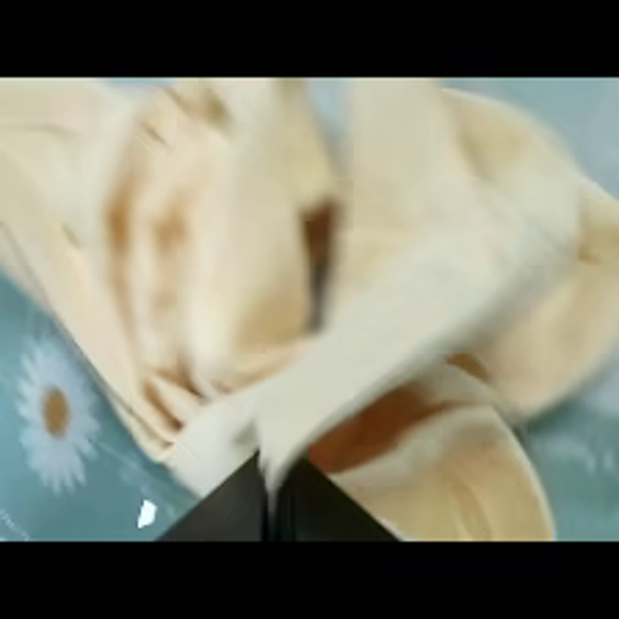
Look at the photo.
1. Of the spot at (x=26, y=504) and the spot at (x=114, y=518), which lies nearer to the camera?
The spot at (x=114, y=518)
2. camera to the spot at (x=302, y=476) distance pls
Don't use digits.
Seventeen centimetres
3. Depth estimate for the spot at (x=125, y=515), please. Don't use digits.
Forty-five centimetres
